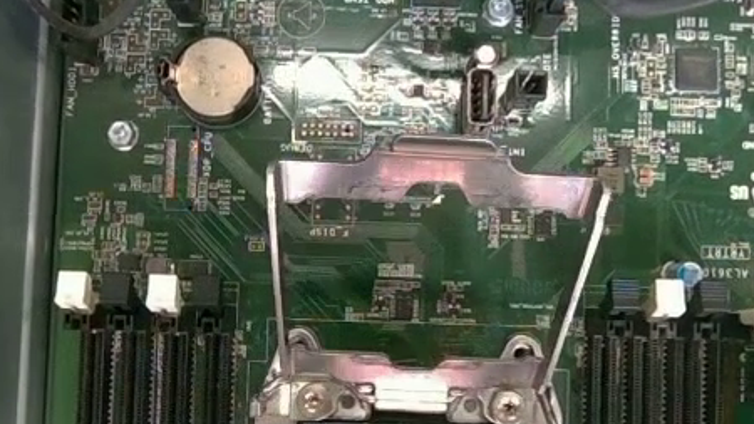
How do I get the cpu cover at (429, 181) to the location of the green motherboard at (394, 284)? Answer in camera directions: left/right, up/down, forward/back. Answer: left: 0.9 cm; down: 2.5 cm; forward: 0.1 cm
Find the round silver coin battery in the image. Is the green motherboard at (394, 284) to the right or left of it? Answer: right
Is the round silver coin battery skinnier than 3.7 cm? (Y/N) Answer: Y
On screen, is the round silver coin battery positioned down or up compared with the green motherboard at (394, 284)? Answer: up
